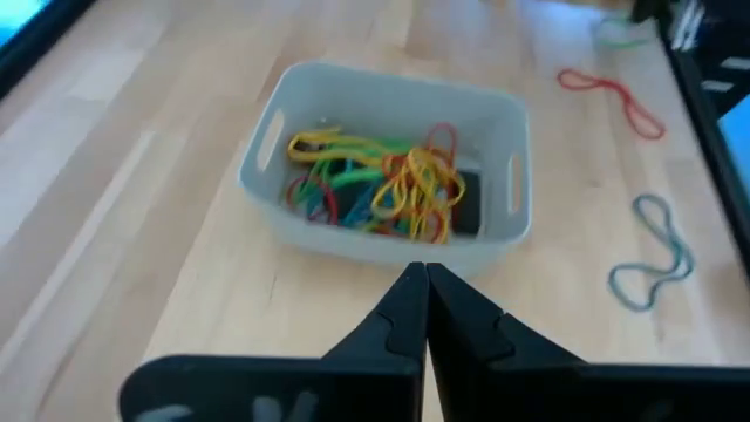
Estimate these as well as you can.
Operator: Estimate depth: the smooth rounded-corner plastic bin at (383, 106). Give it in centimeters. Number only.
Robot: 32.8
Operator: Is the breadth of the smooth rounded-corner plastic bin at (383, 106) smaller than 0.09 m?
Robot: No
